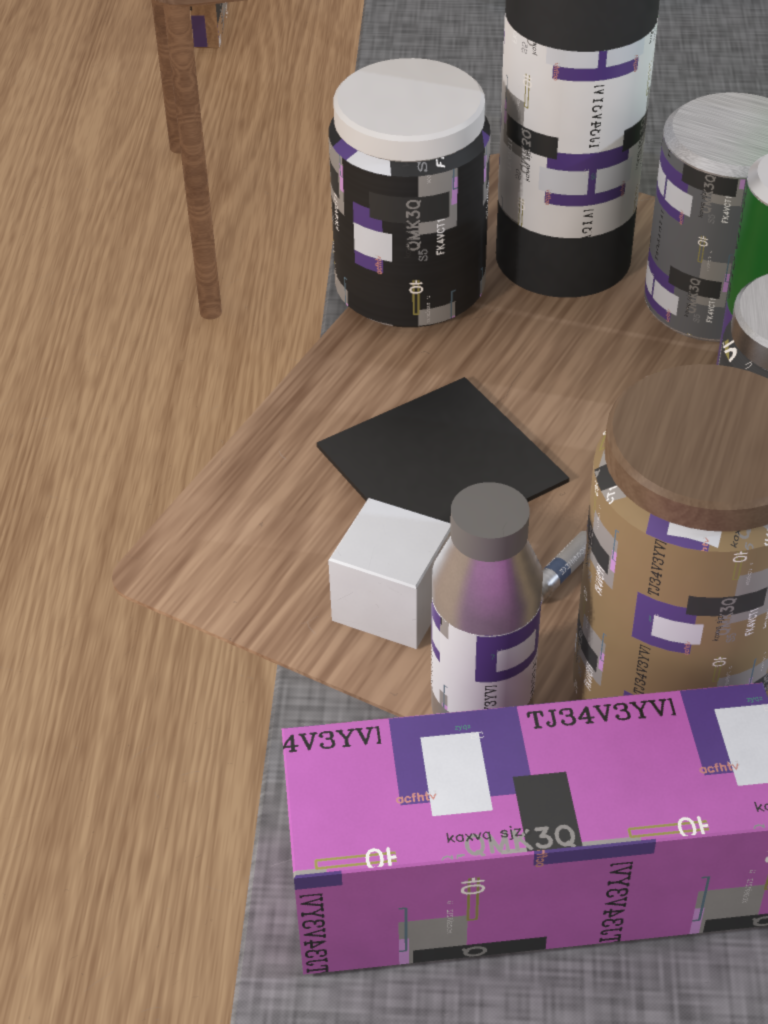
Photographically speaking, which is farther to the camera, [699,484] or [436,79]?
[436,79]

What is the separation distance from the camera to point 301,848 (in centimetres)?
59.6

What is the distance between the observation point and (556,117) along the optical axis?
84.2 cm

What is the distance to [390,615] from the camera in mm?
738

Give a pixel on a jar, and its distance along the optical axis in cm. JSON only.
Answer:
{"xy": [409, 191], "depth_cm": 83.5}

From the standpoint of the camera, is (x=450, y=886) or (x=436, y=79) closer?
(x=450, y=886)

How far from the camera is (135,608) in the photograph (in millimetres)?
1787

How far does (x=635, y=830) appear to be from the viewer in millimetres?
599

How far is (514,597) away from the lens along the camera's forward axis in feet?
2.134

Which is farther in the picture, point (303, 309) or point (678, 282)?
point (303, 309)

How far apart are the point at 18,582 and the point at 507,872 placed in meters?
1.293

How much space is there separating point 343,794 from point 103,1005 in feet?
3.092

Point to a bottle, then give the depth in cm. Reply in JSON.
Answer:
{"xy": [485, 604], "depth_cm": 64.9}

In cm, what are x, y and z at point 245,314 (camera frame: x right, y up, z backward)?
(-17.5, 25.0, -213.1)

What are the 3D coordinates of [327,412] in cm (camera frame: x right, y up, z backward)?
(-2.9, 5.1, -85.8)

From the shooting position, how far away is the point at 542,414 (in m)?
0.854

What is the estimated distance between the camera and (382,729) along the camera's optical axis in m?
0.632

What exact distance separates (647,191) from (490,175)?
3.67 inches
